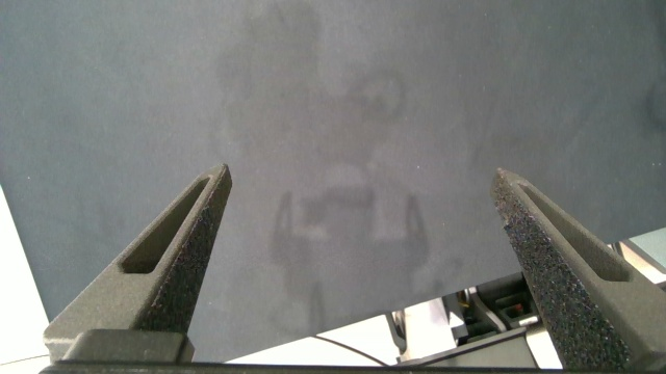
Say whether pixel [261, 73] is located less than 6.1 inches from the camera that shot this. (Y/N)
N
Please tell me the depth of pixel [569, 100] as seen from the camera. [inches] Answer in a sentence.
In camera coordinates, pixel [569, 100] has a depth of 11.4 inches.
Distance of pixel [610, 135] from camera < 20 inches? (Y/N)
Y
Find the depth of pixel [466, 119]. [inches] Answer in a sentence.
The range from the camera to pixel [466, 119] is 11.4 inches.
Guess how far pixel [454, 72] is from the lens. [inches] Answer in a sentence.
From where the picture was taken, pixel [454, 72] is about 11.4 inches away.
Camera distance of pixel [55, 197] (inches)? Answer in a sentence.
By my estimate, pixel [55, 197] is 11.4 inches from the camera.
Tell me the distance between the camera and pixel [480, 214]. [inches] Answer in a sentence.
The distance from the camera to pixel [480, 214] is 11.5 inches.
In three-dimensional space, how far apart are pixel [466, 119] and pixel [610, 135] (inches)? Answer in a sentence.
Pixel [466, 119] and pixel [610, 135] are 5.0 inches apart.
